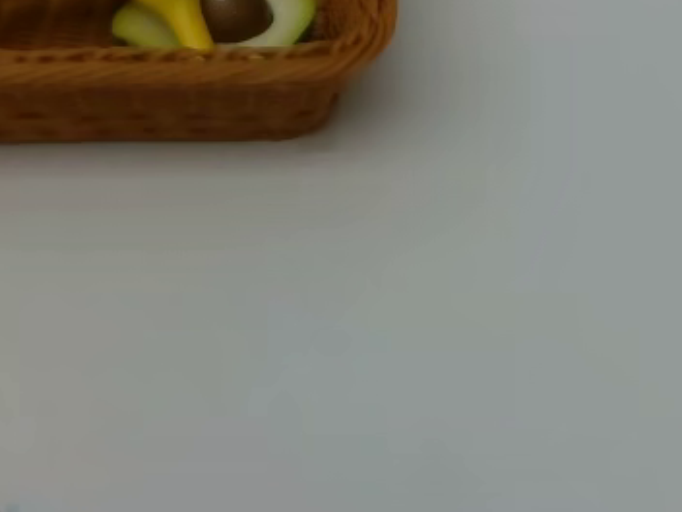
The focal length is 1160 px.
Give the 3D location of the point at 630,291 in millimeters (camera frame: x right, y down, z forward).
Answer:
(112, 14, 448)

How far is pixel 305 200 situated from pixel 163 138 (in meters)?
0.071

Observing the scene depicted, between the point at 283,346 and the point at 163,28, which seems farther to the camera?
the point at 163,28

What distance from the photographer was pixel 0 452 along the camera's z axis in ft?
1.338

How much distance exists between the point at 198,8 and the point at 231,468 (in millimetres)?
209

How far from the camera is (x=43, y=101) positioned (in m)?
0.484

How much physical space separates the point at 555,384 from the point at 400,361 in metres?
0.057

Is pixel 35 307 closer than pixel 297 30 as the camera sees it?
Yes

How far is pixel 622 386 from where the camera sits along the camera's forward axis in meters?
0.418

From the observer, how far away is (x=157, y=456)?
40.5cm

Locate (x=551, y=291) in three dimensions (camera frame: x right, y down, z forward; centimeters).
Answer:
(8.2, 1.4, 45.0)

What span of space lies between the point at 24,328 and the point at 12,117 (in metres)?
0.099

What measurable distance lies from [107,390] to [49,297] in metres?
0.053

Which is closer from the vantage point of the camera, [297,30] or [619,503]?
[619,503]

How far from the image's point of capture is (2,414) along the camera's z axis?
0.419 m

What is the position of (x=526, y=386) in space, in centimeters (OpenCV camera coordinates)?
(6.7, 4.7, 41.9)

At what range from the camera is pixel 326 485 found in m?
0.394

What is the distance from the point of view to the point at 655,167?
0.496 meters

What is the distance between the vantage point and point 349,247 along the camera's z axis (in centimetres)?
46.9

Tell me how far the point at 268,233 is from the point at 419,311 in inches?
2.89

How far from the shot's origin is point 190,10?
0.502 m
